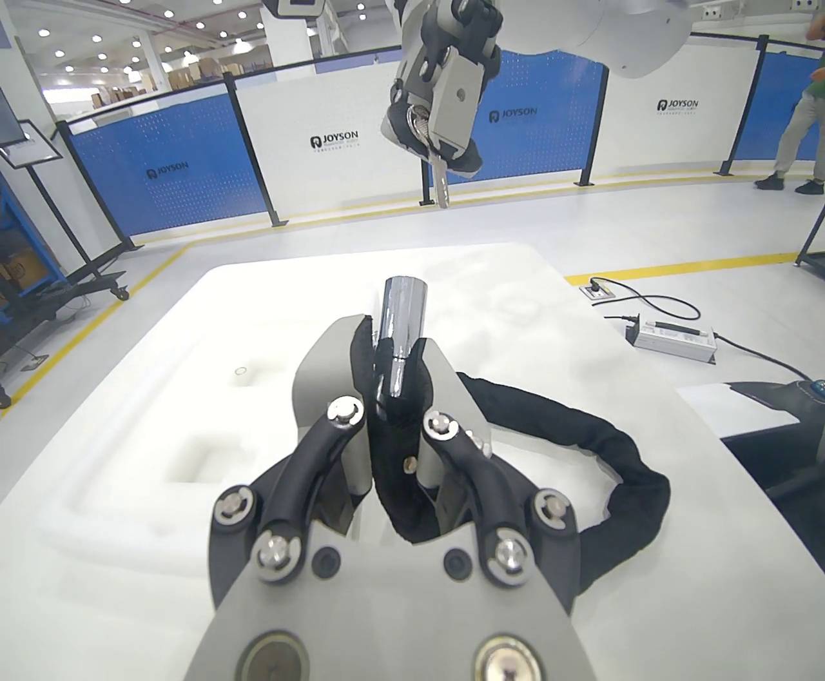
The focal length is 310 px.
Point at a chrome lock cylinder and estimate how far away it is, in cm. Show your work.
Pixel: (403, 305)
Endpoints: (379, 333), (418, 338)
Size in the image = √((418 − 379)² + (338 − 333)²) = 39 px
Actual size ≈ 1.7 cm
Distance = focal length × actual size ÷ size in the image = 310 × 1.7 ÷ 39 = 13.5 cm
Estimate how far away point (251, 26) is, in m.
3.66
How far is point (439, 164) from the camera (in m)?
0.16
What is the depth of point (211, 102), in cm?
233.5
